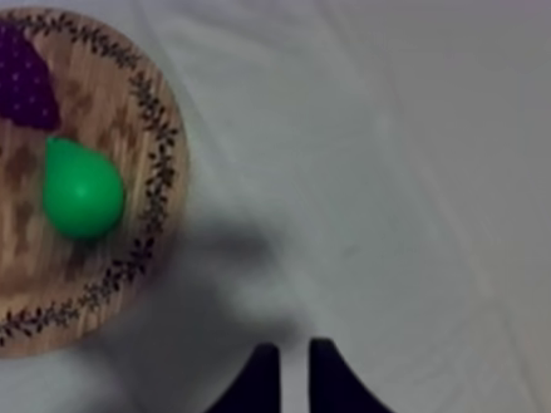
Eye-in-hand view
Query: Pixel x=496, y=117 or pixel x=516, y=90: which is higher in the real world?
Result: Pixel x=516, y=90
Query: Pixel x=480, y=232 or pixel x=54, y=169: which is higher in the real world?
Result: Pixel x=54, y=169
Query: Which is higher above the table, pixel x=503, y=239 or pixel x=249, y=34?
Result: Pixel x=503, y=239
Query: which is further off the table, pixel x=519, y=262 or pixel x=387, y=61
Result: Pixel x=519, y=262
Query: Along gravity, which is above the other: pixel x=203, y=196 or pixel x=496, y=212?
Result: Pixel x=496, y=212
